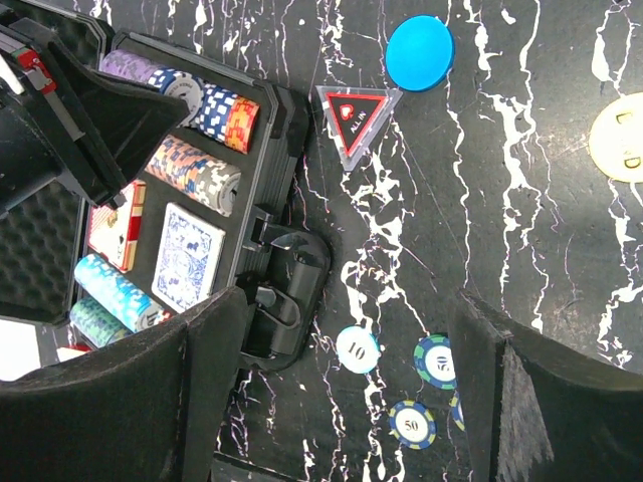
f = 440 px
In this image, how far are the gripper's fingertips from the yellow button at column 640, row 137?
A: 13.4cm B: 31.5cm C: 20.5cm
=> C: 20.5cm
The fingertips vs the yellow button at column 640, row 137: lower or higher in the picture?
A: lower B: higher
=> A: lower
